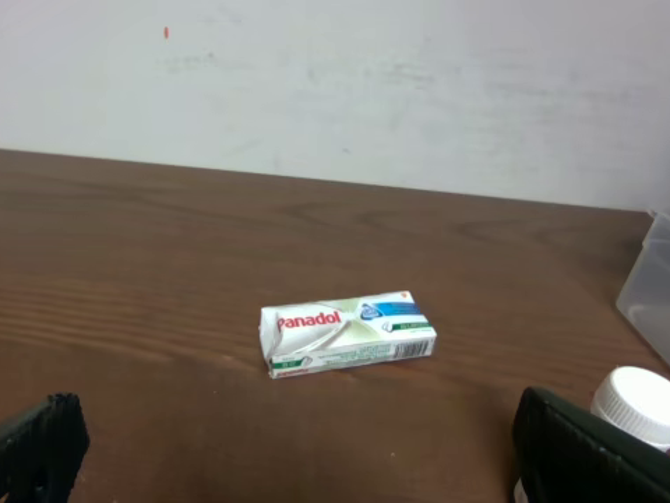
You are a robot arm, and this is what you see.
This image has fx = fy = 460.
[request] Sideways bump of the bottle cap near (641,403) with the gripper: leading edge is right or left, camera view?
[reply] right
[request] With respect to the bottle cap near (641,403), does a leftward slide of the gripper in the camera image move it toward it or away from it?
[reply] away from it
